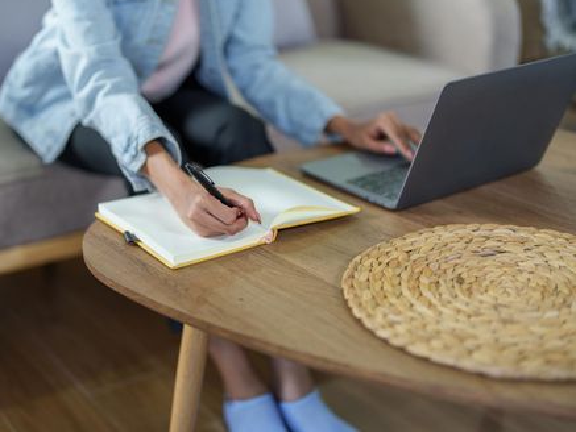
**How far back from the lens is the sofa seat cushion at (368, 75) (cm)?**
Approximately 246.0 cm.

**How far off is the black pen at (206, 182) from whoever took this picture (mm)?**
The black pen at (206, 182) sits about 1548 mm away.

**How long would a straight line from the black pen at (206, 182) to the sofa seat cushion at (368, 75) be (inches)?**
Estimated: 38.3 in.

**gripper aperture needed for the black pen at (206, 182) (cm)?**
Roughly 1.3 cm.

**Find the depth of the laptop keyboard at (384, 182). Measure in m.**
The depth is 1.717 m.

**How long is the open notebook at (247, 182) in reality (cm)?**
Around 30.0 cm long.

